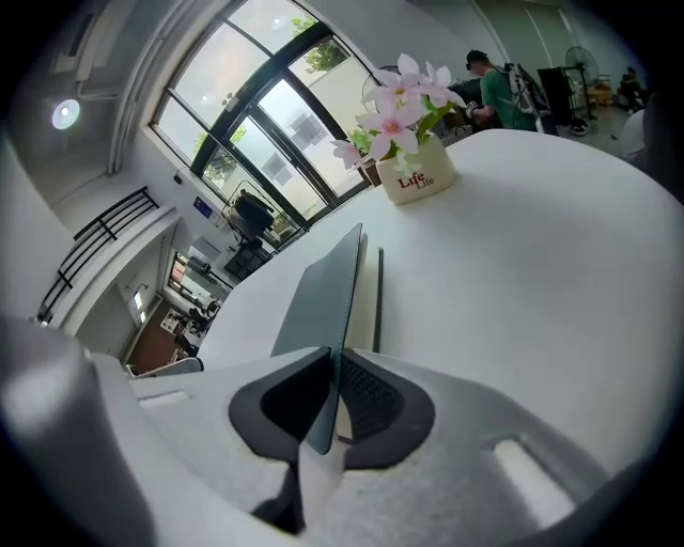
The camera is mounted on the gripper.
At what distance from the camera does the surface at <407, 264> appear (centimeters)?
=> 17.2 centimeters.
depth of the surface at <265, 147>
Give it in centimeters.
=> 228.5 centimeters.
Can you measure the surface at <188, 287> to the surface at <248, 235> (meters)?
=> 4.794 meters.
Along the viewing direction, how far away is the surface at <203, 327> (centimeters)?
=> 470.9 centimeters.
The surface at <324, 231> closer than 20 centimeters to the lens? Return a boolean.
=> False
